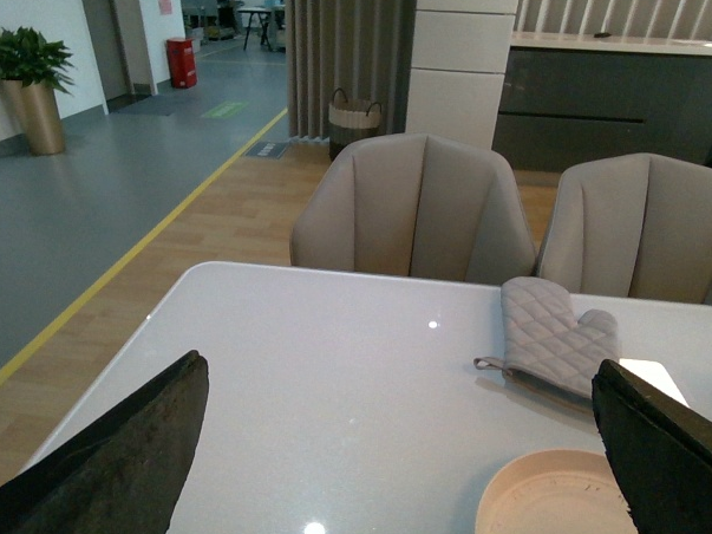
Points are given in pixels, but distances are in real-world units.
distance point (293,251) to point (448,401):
44.6 cm
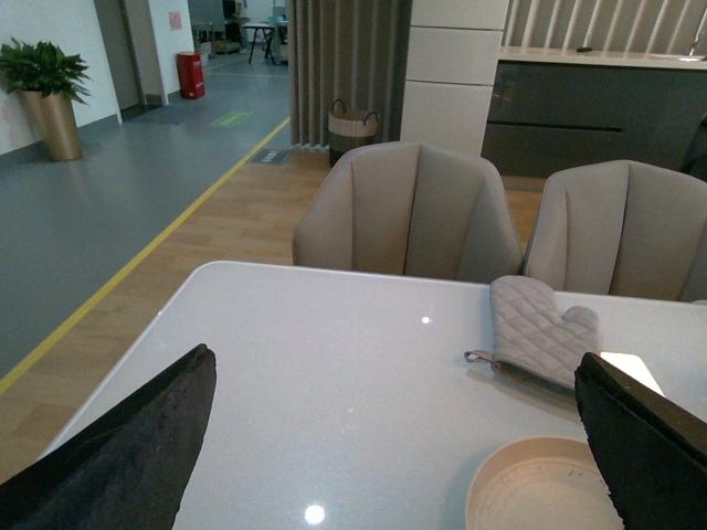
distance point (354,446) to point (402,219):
50.8 cm
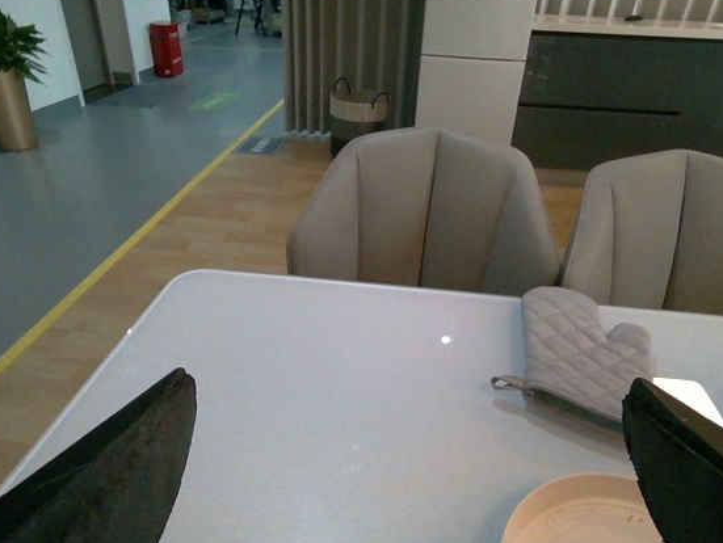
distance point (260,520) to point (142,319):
37.3 cm
